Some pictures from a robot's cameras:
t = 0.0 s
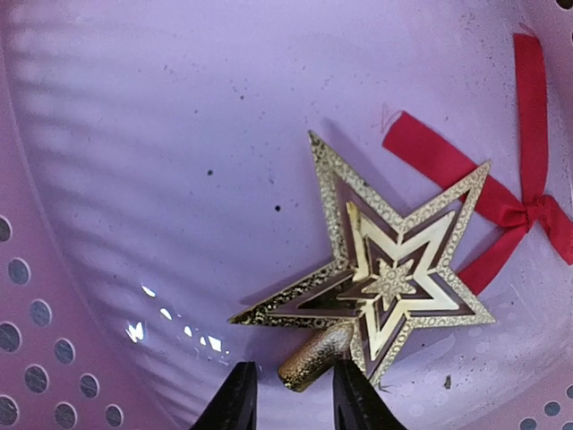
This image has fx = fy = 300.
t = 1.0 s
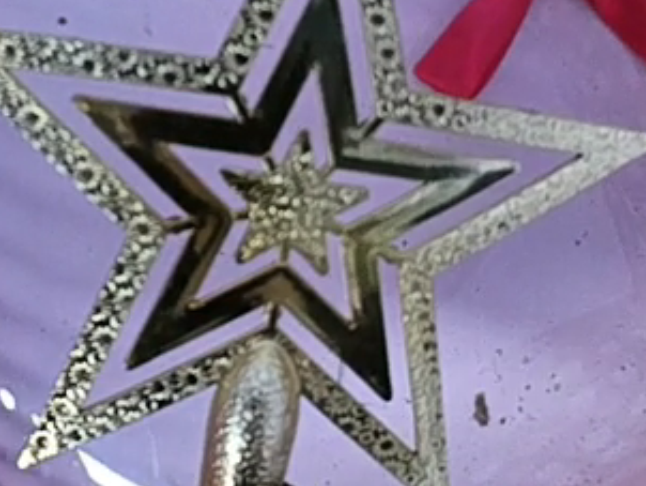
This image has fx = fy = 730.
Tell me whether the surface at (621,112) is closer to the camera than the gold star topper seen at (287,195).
Nope

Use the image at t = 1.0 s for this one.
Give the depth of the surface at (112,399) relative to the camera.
9.3cm

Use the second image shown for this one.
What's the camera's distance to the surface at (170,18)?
13.3cm

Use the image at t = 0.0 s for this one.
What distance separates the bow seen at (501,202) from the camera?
8.3cm

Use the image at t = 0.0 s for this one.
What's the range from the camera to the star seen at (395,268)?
8.7cm

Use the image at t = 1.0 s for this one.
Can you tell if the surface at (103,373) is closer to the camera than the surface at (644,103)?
Yep

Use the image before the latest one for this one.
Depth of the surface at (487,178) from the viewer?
8.2cm

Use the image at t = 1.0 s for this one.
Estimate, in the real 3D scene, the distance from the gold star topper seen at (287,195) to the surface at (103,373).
3.4cm

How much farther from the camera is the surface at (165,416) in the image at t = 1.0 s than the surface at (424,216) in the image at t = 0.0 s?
6.4cm

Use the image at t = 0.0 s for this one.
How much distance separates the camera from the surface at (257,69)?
7.7cm

